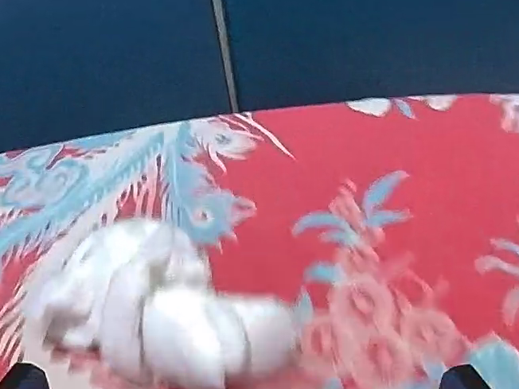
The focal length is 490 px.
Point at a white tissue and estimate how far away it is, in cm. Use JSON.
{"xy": [131, 295], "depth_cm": 13.8}
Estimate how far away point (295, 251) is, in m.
0.187
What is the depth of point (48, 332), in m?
0.156
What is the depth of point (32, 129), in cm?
43.4
